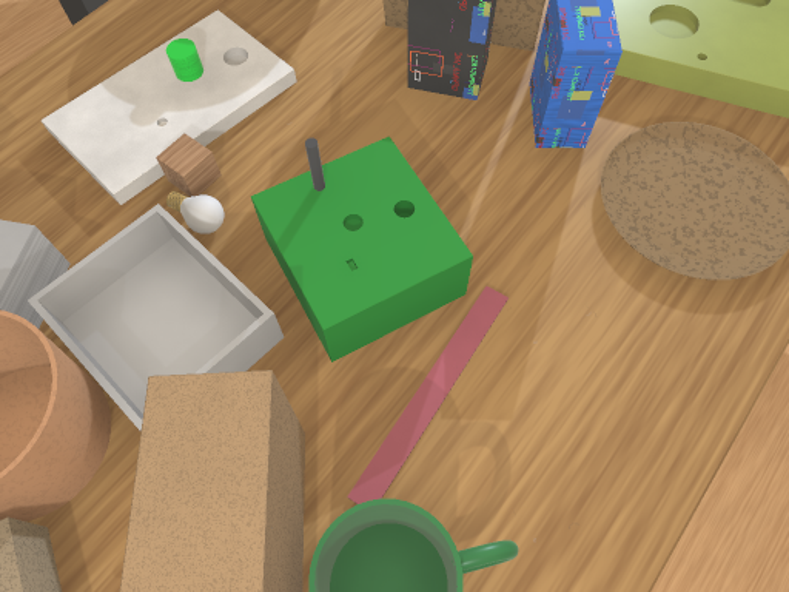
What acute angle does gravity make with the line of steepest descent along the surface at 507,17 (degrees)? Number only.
11

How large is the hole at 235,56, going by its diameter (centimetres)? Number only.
2.3

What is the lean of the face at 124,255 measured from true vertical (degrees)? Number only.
0

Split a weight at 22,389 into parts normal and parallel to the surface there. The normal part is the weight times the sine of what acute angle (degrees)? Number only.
90

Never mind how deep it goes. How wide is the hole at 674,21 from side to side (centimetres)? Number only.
4.4

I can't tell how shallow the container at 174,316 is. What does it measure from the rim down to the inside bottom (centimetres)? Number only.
3.7

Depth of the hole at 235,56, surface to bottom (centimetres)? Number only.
1.0

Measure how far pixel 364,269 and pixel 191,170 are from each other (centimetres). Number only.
17.8

